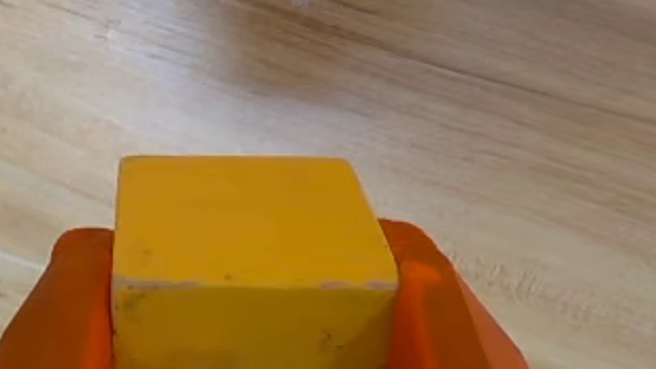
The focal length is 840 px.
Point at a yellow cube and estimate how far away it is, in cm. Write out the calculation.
Location: (252, 263)
Opposite edges: (113, 308), (390, 308)
Size in the image = 390 − 113 = 277 px
Physical size ≈ 4.0 cm
Depth = focal length × physical size / size in the image = 840 × 4.0 / 277 = 12.1 cm
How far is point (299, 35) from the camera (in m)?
0.211
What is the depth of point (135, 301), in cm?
12.0
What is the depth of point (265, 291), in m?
0.119
